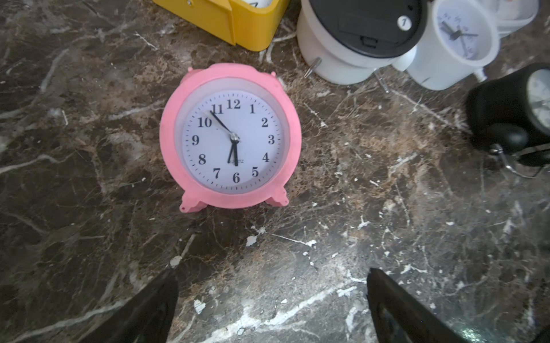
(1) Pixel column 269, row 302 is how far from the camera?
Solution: 16.7 cm from the camera.
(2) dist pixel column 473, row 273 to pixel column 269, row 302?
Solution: Somewhere around 22.2 cm.
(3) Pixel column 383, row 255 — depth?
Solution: It's roughly 19.2 cm from the lens.
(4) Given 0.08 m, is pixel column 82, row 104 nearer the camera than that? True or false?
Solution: False
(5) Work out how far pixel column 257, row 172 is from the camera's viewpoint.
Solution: That's 15.6 cm.
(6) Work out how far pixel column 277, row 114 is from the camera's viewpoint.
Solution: Somewhere near 16.4 cm.
